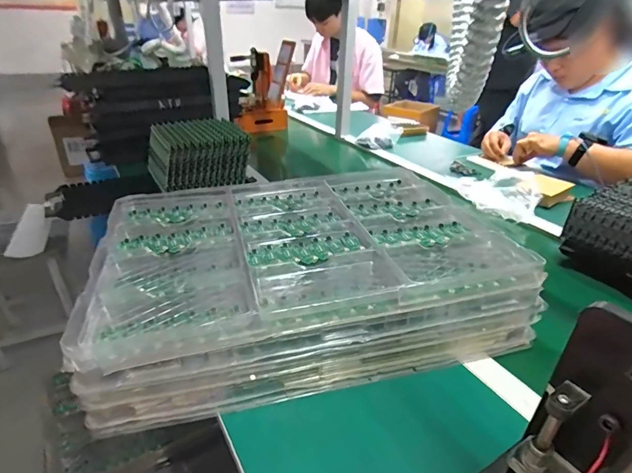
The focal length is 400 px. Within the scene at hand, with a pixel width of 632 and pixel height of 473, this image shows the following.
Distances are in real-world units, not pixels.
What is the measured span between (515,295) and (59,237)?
4.223ft

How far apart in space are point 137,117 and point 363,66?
1.237 meters

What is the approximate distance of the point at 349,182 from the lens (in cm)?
78.7

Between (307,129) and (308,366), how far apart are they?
51.13 inches

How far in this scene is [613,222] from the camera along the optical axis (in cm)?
69.4

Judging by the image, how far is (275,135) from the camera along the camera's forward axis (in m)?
1.588

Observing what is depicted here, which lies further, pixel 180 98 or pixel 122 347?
pixel 180 98

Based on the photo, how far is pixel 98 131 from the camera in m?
1.117

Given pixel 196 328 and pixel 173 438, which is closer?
pixel 196 328

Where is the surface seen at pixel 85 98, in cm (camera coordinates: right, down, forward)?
(-65.2, -38.9, 114.5)

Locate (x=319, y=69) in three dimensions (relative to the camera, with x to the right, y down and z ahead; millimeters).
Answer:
(19, -873, 2149)

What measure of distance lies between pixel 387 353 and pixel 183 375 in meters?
0.231

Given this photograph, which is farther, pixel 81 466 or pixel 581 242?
pixel 81 466

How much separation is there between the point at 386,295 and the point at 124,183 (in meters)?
0.767

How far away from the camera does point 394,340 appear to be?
462 mm

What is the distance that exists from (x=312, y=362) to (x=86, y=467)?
752mm

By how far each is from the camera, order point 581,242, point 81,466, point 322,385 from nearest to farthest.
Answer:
point 322,385 → point 581,242 → point 81,466

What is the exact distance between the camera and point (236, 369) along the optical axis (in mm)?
418

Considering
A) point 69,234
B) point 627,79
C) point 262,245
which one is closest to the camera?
point 262,245

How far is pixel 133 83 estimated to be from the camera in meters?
1.168

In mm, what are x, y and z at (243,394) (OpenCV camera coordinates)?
(-81, 177, 434)

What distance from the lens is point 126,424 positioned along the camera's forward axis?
0.409 meters

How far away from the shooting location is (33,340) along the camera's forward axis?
4.697 ft
